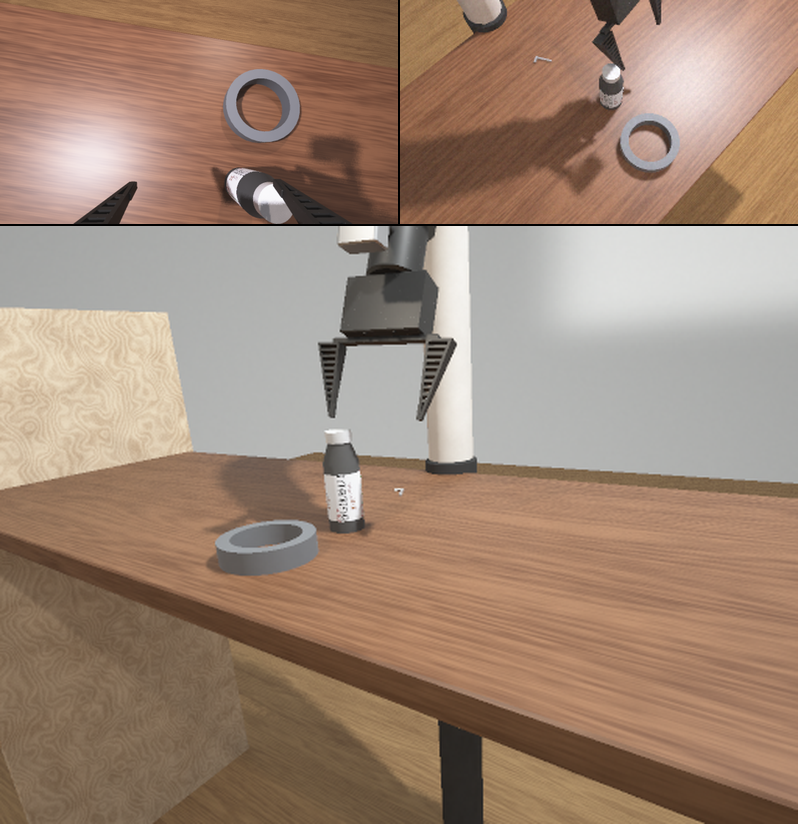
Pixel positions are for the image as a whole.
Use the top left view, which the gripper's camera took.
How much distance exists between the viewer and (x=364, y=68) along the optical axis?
1.065ft

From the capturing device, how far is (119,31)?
0.315 m

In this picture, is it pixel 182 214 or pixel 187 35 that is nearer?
pixel 182 214

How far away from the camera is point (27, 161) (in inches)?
10.55

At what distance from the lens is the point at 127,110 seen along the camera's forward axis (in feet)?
0.950

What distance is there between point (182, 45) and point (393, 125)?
1.143ft

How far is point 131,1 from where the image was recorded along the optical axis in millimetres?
1391

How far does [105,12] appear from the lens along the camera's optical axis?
1.361 metres

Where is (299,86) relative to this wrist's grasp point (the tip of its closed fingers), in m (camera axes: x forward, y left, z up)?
(0.165, -0.151, 0.093)

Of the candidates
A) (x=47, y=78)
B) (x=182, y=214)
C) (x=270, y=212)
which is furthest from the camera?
(x=47, y=78)

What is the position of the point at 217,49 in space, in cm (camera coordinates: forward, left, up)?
(31.8, -3.0, 9.9)

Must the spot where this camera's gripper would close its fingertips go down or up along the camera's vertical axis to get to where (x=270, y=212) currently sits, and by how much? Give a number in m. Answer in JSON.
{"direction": "down", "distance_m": 0.028}

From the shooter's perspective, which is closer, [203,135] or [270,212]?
[270,212]

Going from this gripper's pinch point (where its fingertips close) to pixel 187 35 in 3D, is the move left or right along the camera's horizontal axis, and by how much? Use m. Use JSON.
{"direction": "left", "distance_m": 0.023}

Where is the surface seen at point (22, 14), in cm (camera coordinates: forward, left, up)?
(31.2, 27.5, 15.2)

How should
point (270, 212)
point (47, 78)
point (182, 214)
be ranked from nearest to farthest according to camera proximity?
point (270, 212) → point (182, 214) → point (47, 78)

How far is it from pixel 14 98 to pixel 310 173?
0.434 meters

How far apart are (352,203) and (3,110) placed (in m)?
0.505

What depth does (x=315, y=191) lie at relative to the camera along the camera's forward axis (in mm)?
280

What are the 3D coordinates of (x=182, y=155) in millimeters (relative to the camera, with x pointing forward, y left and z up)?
(280, 23, -61)

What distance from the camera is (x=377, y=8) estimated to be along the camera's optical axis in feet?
4.888

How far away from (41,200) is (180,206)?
17.9 cm

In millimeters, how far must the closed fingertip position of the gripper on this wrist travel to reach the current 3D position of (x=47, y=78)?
288

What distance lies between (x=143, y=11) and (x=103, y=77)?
1.278 metres

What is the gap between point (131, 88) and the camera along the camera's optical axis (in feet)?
0.974

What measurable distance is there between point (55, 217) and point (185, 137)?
194 mm
